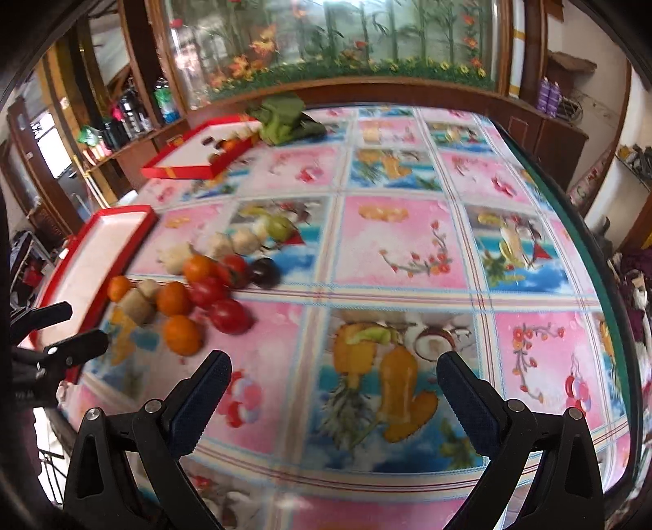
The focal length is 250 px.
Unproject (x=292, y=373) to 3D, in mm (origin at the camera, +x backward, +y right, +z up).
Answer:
(-177, -30, -69)

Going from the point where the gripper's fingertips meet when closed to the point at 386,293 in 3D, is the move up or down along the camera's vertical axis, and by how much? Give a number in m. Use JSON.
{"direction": "up", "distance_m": 0.026}

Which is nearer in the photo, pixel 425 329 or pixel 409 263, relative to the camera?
pixel 425 329

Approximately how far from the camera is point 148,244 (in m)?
0.298

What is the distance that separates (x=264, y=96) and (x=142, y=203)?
102.1cm

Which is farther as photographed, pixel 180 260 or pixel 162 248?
pixel 162 248

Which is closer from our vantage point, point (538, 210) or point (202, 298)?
point (202, 298)

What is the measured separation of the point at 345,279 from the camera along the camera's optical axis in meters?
0.223

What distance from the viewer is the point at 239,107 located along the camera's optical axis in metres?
1.053

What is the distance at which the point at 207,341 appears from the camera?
199mm

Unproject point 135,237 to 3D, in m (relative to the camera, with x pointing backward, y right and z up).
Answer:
(-0.280, -0.289, 0.063)

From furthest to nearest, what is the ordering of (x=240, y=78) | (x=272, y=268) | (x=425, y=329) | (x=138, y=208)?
1. (x=240, y=78)
2. (x=138, y=208)
3. (x=272, y=268)
4. (x=425, y=329)

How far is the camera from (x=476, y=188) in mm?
288

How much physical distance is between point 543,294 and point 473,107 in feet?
4.295

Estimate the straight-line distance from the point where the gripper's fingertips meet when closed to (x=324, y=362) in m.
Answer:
0.057

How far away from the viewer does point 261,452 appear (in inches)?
5.49

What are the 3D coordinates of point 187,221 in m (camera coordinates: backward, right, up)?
(-0.311, -0.209, 0.084)

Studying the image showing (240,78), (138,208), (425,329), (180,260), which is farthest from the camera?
(240,78)

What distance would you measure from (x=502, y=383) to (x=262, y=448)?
18.4 cm

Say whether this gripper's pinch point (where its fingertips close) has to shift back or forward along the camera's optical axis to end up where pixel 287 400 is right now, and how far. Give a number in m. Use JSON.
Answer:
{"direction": "forward", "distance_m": 0.035}

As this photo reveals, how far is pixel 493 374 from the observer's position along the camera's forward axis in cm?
15.5

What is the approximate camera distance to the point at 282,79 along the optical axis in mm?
973

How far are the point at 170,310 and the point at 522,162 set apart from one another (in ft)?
1.927

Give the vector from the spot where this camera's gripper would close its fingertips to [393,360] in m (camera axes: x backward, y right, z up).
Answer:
(-0.046, 0.044, -0.022)

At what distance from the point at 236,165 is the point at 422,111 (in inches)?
16.68

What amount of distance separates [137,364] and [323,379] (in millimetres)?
192

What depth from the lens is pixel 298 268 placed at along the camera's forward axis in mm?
236
